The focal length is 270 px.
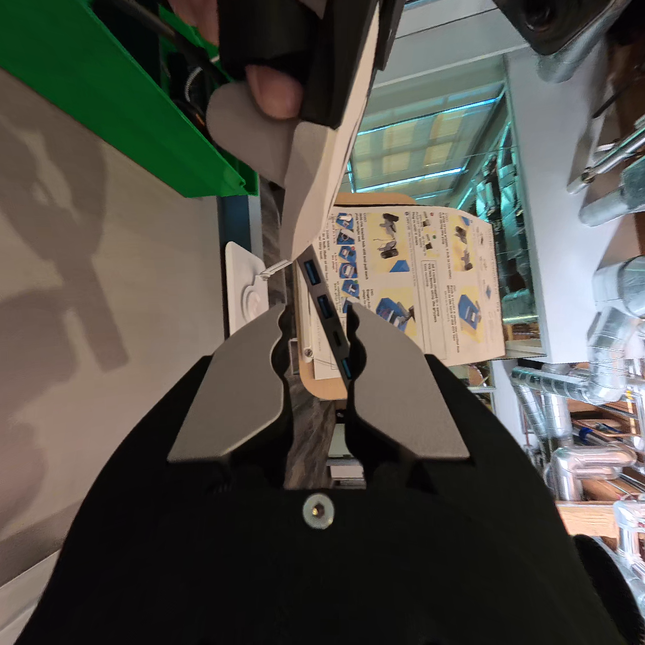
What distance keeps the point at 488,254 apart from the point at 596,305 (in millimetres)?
2655

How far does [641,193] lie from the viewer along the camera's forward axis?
5.882ft

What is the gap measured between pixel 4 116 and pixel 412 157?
211.00 inches

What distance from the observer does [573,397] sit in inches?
92.75

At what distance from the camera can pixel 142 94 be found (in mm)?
209

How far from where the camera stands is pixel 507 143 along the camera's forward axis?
317.3cm

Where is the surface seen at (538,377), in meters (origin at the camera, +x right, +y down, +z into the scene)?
(2.182, 0.554, 2.731)

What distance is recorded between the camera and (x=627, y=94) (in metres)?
2.342

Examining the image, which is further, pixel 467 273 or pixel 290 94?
pixel 467 273

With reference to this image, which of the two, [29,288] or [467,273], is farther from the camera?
[467,273]

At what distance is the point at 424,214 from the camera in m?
0.477

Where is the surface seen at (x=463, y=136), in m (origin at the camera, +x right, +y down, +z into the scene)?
(2.157, -2.852, 4.151)

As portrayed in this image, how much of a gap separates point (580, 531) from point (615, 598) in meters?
1.365

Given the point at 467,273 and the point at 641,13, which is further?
the point at 641,13

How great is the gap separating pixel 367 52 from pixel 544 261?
10.065 feet

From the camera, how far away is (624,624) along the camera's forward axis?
1202 millimetres

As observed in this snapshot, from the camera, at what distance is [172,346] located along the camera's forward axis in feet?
1.085
